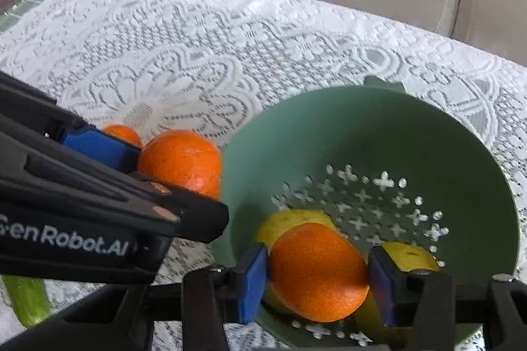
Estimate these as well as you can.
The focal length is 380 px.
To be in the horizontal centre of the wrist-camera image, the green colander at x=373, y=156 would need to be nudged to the left.
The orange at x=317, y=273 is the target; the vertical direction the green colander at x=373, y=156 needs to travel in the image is down.
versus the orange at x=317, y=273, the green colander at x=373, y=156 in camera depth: farther
